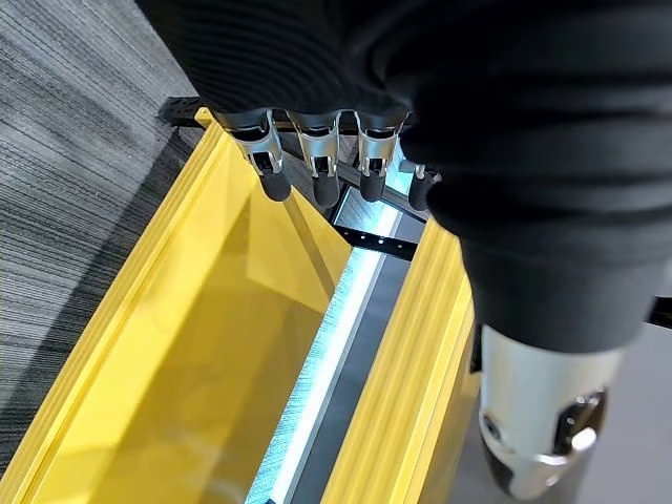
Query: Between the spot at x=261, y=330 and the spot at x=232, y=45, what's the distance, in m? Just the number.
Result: 0.544
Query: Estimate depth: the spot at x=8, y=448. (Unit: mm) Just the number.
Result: 552
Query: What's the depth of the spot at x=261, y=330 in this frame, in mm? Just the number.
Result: 579
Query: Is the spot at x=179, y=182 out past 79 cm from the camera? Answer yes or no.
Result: no
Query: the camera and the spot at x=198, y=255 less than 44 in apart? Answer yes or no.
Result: yes
